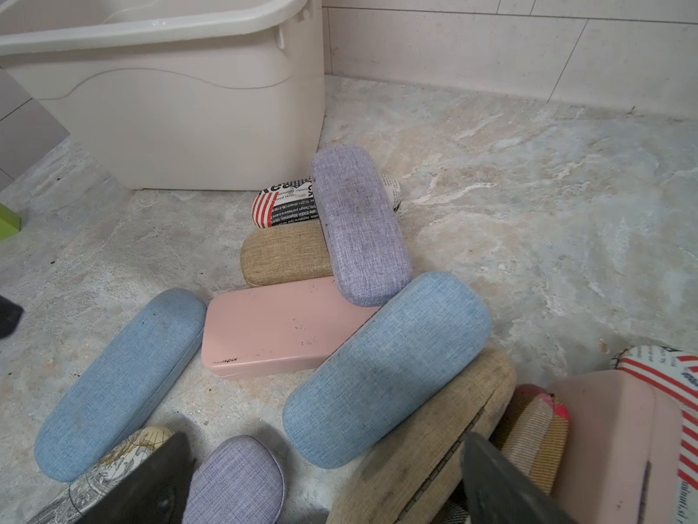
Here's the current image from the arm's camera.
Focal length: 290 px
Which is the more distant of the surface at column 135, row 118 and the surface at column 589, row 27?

Of the surface at column 135, row 118 and the surface at column 589, row 27, the one sitting further away is the surface at column 589, row 27.

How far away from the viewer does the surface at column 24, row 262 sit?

The distance between the lens and the surface at column 24, row 262 is 13.4 inches.

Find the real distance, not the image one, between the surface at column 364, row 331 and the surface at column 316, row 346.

The distance from the surface at column 364, row 331 to the surface at column 316, row 346 is 2.1 inches.

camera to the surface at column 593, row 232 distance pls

The range from the camera to the surface at column 593, row 232 is 12.2 inches.

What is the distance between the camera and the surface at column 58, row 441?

In this image, the depth of the surface at column 58, row 441 is roughly 7.9 inches.

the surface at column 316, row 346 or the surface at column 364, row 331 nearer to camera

Of the surface at column 316, row 346 and the surface at column 364, row 331, the shallower in depth is the surface at column 364, row 331.

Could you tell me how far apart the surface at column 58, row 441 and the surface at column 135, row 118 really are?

Going straight from the surface at column 58, row 441 to the surface at column 135, row 118 covers 10.9 inches.

